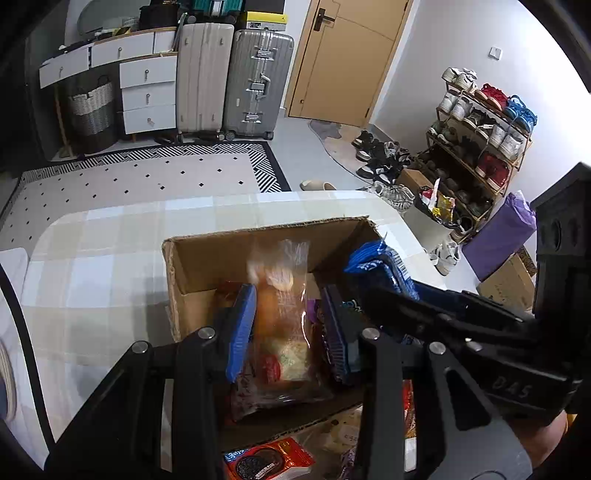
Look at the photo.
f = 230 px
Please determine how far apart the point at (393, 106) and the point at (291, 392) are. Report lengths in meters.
2.88 m
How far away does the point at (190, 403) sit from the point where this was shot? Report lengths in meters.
0.04 m
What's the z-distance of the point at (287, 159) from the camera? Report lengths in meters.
1.56 m
